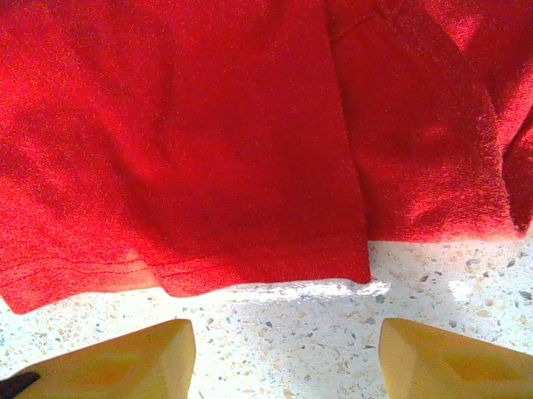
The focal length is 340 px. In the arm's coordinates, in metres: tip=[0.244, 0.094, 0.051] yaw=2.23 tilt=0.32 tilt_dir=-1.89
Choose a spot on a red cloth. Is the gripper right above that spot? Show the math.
Red cloth: pixel (199, 144)
Spot straight below the gripper: (304, 281)
Error right in the picture ≈ -0.037 m
Error up in the picture ≈ 0.052 m
Picture right, in the arm's axes = (cos(yaw), sin(yaw)) = (cos(2.23), sin(2.23)) = (-0.612, 0.790)
Picture up, in the arm's axes = (-sin(yaw), cos(yaw)) = (-0.790, -0.612)
Move = error right · picture right + error up · picture up = -0.037 · (-0.612, 0.790) + 0.052 · (-0.790, -0.612) = (-0.018, -0.061) m
Target = tip + move = (0.244, 0.094) + (-0.018, -0.061) = (0.226, 0.033) m
Length of the move = √((-0.018)² + (-0.061)²) = 0.064 m
Lined up (within 0.02 m)? 0.064 ≥ 0.02, so no
